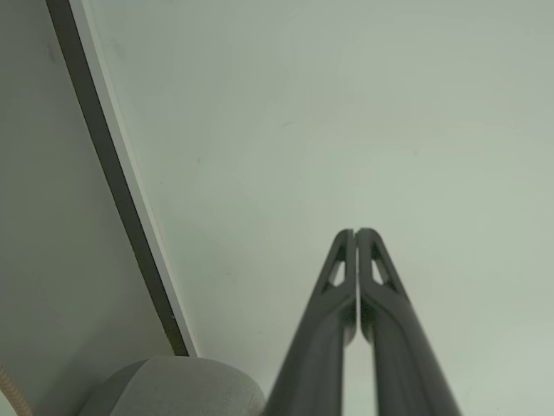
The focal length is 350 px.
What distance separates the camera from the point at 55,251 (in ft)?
2.139

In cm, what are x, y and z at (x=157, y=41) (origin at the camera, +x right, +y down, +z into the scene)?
(-18.9, -27.0, 60.6)

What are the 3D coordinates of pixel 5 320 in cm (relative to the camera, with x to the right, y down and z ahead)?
(-38.8, 16.3, 56.6)

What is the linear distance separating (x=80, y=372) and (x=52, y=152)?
0.401 metres

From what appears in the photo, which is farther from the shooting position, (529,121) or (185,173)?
(185,173)

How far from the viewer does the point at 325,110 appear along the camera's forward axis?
1.970 feet

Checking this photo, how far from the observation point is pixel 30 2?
58.9 cm

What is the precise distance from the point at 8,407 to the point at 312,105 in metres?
0.559

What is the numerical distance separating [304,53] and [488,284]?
24.42 inches

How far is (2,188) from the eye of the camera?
1.844 feet

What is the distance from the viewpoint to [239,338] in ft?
3.128

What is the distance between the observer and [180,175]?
73.0 centimetres

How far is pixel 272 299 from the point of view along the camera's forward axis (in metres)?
0.856

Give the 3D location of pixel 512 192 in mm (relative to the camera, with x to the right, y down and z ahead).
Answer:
(448, -31, 591)

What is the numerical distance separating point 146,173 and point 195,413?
44.8 centimetres

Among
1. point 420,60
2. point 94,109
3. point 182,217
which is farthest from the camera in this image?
point 182,217

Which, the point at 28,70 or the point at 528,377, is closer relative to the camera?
the point at 28,70

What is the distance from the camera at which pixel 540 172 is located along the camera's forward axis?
55.9cm

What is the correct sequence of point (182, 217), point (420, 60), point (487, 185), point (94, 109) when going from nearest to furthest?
point (420, 60)
point (487, 185)
point (94, 109)
point (182, 217)

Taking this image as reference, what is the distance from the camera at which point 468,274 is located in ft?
2.309

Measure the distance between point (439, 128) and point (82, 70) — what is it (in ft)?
2.032

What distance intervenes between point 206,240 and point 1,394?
433 mm
